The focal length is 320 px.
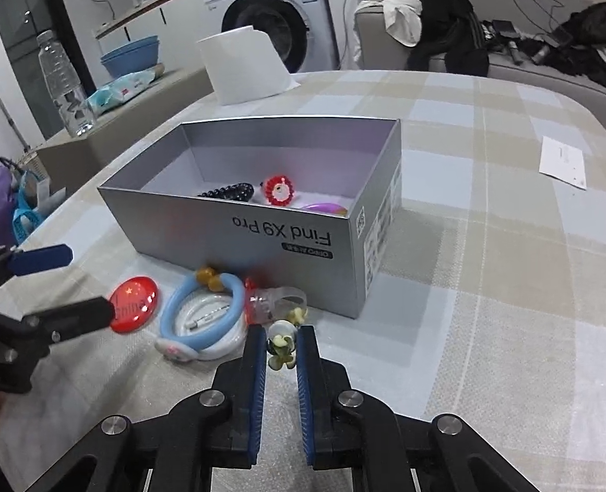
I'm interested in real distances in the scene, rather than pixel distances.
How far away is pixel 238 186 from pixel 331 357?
0.153 m

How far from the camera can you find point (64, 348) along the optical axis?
0.551ft

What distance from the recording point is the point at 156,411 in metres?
0.133

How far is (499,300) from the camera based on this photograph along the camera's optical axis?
0.481 ft

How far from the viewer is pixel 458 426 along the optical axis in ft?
0.207

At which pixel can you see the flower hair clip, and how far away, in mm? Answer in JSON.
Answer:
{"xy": [284, 345], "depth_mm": 124}

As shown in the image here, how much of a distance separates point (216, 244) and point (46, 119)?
93.64 inches

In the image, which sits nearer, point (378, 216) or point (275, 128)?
point (378, 216)

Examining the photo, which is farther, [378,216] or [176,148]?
[176,148]

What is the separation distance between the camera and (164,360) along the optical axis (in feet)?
0.510

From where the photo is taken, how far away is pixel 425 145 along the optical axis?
0.274m

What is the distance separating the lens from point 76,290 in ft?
0.691

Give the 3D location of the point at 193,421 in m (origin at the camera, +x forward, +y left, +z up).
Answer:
(0.065, 0.025, -0.042)

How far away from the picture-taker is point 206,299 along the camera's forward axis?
0.587ft

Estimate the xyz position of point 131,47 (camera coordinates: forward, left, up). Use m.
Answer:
(0.581, 0.401, 0.482)

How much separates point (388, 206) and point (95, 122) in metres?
0.566

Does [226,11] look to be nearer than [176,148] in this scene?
No

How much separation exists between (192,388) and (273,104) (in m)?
0.400
